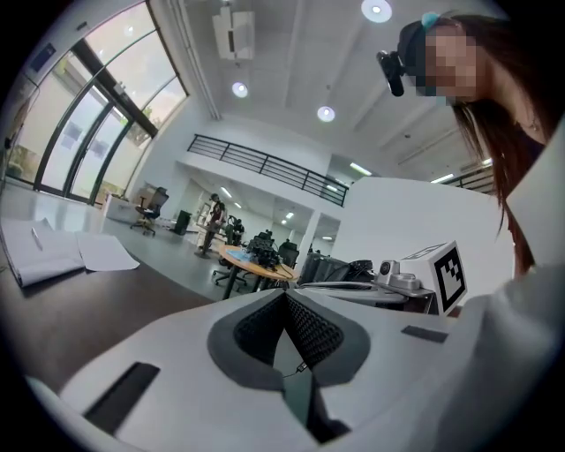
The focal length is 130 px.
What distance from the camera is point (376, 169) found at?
457.3cm

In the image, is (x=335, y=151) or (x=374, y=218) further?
(x=335, y=151)

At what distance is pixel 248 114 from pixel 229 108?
89.6cm

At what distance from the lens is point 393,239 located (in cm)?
200.1

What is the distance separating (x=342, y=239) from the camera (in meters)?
3.536

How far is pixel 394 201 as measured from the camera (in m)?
2.198

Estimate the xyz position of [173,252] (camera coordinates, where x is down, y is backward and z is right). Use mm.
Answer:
(574, -2340, -2360)

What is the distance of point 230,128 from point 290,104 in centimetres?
242.3

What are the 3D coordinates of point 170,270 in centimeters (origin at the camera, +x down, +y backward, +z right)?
(69.1, -160.9, -172.0)

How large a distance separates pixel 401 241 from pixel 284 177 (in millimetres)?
3552

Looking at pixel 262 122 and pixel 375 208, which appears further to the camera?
pixel 262 122

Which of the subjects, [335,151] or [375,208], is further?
[335,151]

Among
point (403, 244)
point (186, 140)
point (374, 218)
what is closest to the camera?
point (403, 244)

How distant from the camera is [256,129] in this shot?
13.860 ft

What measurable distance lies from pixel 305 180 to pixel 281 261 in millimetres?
3304

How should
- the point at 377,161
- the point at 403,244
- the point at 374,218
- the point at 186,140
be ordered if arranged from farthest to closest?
the point at 377,161
the point at 186,140
the point at 374,218
the point at 403,244

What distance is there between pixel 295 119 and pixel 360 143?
2773 millimetres

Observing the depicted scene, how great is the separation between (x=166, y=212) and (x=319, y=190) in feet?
18.345

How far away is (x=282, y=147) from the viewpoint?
4.270 m

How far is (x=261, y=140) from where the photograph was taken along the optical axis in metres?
4.214

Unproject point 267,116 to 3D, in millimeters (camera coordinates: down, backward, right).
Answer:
(-4137, -4199, -612)

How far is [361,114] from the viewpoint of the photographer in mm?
3452

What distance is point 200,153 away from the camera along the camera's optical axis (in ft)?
13.101
